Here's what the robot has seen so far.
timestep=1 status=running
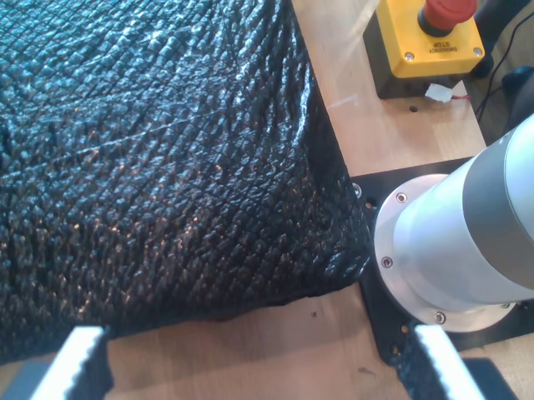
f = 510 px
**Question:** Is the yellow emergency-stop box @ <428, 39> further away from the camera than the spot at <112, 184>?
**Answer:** Yes.

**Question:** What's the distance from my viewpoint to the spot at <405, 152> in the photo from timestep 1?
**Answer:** 16.9 inches.

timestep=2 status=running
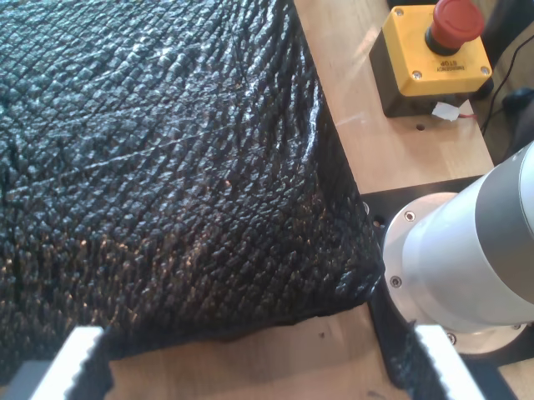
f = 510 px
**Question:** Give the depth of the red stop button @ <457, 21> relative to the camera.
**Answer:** 14.9 inches.

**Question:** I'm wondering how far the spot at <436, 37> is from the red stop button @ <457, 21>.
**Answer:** 0.7 inches.

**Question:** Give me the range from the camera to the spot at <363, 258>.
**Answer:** 11.6 inches.

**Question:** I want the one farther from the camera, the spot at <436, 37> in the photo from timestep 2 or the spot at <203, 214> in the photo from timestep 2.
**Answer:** The spot at <436, 37> in the photo from timestep 2.

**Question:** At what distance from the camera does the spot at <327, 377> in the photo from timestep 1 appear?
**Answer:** 14.4 inches.

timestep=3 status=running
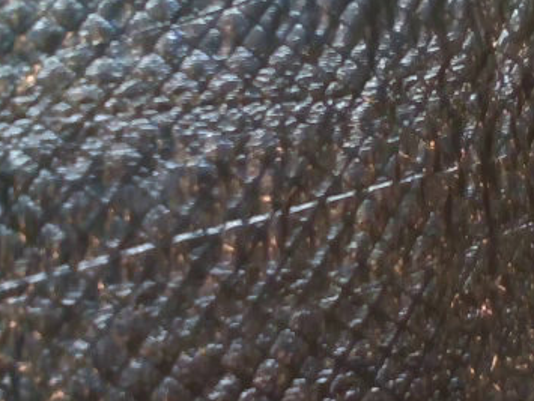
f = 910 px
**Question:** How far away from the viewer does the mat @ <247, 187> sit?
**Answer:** 9.5 inches.

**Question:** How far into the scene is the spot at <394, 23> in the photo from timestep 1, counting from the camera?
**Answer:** 15.7 inches.

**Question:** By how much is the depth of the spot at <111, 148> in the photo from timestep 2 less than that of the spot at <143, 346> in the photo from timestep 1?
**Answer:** 2.3 inches.

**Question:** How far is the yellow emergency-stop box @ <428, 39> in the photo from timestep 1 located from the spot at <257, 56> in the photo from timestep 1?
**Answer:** 5.8 inches.

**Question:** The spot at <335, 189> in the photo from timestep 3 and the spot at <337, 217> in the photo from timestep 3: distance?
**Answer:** 0.3 inches.

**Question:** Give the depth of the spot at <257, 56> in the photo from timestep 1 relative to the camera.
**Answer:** 13.3 inches.

